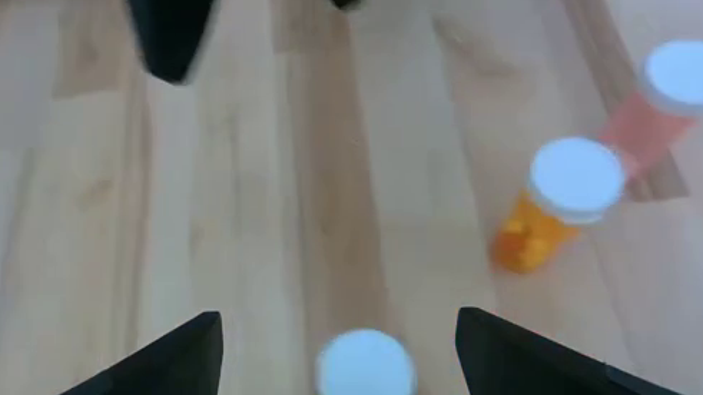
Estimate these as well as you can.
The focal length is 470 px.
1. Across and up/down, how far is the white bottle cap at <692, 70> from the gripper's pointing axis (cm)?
Right 12 centimetres, then up 6 centimetres
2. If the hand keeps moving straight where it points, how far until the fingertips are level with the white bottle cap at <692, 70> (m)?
About 0.06 metres
